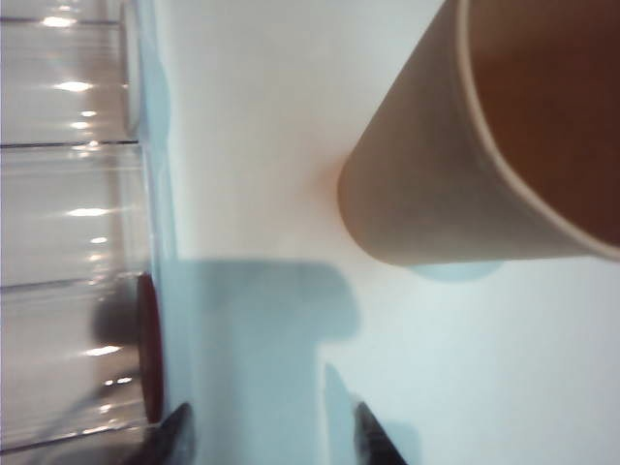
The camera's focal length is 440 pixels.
tcp to the cup at pixel x=485, y=159 along the approach axis, how far
Report lengths in cm. -> 0.9 cm
Relative to the claw's center line in the wrist camera, how far up or down is the cup at pixel x=485, y=159 (cm)? -> up by 5.3 cm
Estimate how far the cup at pixel x=485, y=159 sits to the left or right of the gripper tips. Report lengths in cm. -> right by 3.8 cm
